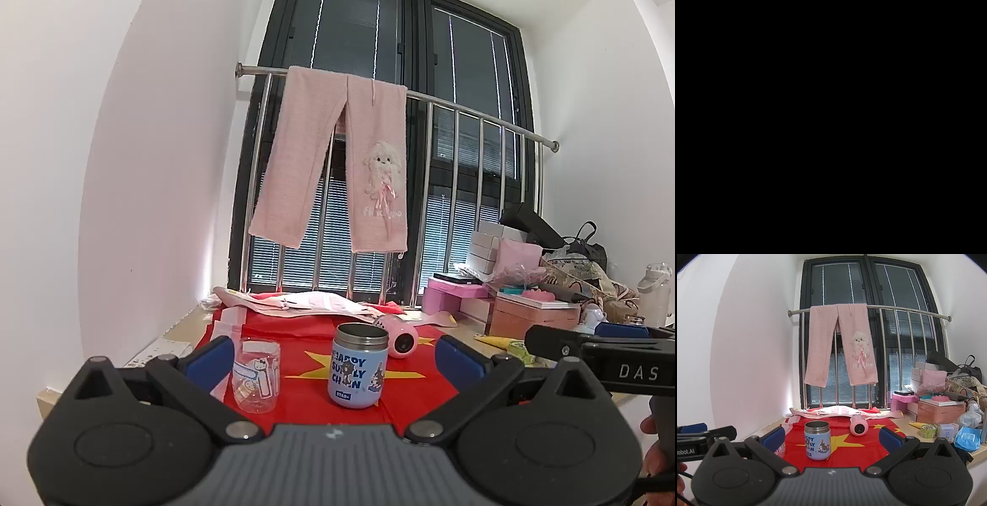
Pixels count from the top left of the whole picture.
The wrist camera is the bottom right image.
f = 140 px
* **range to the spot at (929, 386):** 66.6 centimeters
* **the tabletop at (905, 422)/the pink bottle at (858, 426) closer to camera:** the pink bottle
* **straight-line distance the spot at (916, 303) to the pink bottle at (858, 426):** 140.9 centimeters
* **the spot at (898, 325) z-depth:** 107.3 centimeters
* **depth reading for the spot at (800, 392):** 125.7 centimeters
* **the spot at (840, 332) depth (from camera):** 103.7 centimeters
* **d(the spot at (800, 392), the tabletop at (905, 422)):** 89.1 centimeters
